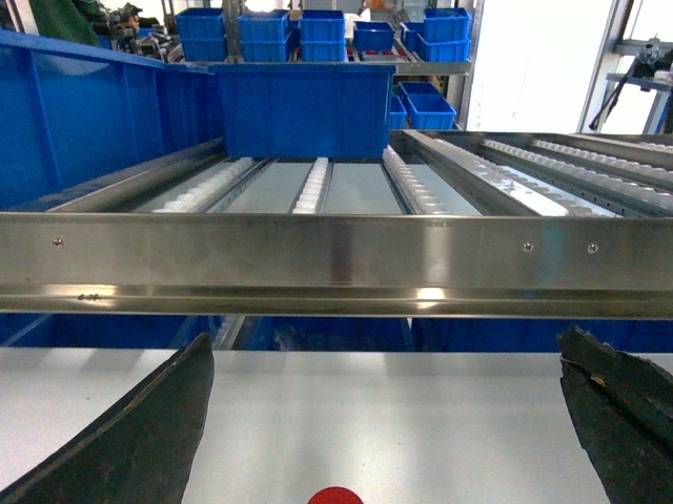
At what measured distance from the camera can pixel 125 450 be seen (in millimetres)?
68

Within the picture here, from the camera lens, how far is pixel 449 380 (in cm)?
42.9

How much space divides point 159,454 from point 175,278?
12.33 inches

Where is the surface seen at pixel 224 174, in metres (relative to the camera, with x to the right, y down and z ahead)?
(-0.190, -0.137, 0.664)

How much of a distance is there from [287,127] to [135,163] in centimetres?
28.8

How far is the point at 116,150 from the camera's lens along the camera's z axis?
597 mm

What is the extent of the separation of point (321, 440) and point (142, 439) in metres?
0.322

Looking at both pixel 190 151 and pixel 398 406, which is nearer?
pixel 398 406

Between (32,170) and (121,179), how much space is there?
120 mm

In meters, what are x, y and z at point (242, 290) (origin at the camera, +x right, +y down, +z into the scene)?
(-0.093, 0.026, 0.381)

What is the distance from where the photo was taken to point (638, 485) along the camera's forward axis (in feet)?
0.254

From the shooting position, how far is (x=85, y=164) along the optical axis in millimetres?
526

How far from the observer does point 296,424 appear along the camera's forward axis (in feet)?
1.252

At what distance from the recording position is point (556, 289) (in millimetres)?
381

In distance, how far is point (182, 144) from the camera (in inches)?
31.80

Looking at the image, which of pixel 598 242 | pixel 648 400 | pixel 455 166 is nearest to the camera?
pixel 648 400

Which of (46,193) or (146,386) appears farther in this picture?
(46,193)

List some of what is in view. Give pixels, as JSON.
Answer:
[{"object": "push-button", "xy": [334, 496]}]
